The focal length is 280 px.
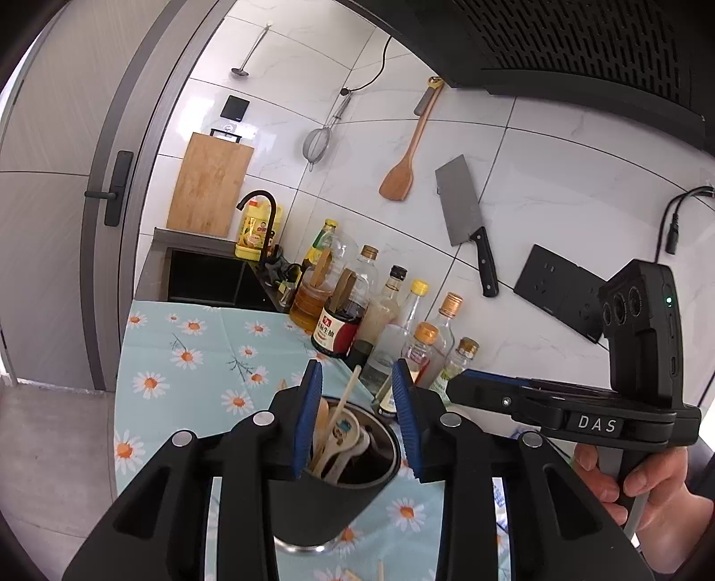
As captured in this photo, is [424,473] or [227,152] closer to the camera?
[424,473]

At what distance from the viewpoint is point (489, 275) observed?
43.0 cm

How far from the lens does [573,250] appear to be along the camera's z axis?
1.083 ft

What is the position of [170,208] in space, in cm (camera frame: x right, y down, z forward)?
(-68.2, -32.4, 78.7)

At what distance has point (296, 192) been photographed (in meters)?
1.067

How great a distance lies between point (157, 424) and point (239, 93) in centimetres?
103.4

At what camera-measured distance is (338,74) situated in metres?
0.867

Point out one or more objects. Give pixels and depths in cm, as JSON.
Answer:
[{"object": "cleaver", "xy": [464, 219], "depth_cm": 47.9}, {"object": "dark utensil cup", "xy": [322, 500], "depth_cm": 16.1}]

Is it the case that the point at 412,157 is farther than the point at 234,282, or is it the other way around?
the point at 234,282

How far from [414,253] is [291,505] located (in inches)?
20.40

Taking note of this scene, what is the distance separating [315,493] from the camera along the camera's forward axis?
0.160m

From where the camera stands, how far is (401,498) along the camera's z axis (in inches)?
12.54

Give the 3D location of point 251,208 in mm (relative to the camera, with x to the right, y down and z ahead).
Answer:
(-407, -341, 953)

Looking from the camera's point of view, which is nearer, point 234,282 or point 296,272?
point 296,272

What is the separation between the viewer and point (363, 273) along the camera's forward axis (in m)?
0.590

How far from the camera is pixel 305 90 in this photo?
33.28 inches

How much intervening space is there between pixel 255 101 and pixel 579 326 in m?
1.146

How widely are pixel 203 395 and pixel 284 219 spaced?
2.875ft
